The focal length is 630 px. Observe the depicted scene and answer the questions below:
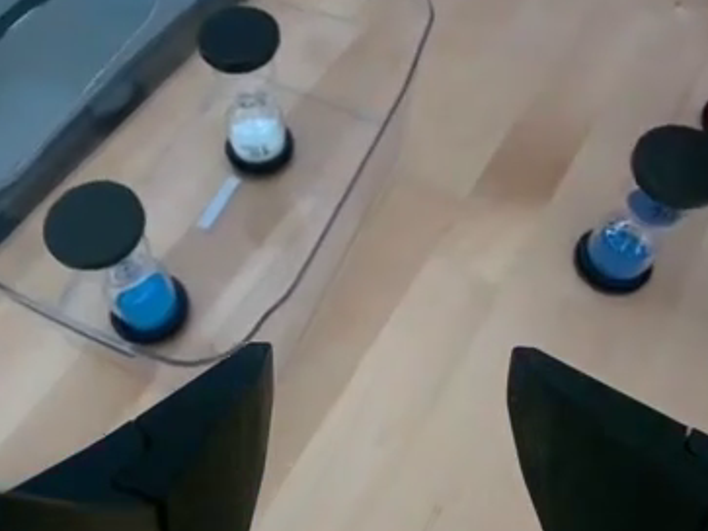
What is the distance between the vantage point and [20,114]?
1.58m

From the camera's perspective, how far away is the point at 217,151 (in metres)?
0.43

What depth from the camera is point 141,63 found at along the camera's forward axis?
1.507 ft

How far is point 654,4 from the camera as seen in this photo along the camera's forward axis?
0.51 meters

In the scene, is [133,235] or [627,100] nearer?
[133,235]

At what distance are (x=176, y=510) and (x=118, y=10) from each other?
198.0cm

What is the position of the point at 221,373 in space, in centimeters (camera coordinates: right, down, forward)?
(-1.9, 1.6, 9.0)

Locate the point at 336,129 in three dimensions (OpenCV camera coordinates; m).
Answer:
(-0.013, -0.096, 0.446)

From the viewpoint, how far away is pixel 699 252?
397 mm

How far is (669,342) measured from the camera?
36.8 cm

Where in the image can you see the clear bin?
(344, 159)

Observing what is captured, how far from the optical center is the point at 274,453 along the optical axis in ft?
1.10

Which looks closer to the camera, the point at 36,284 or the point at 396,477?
the point at 396,477

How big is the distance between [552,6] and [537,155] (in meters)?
0.15

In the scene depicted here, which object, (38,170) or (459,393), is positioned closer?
(459,393)

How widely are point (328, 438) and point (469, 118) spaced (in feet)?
0.81

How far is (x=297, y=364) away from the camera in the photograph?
0.36 metres

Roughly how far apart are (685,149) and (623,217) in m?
0.05
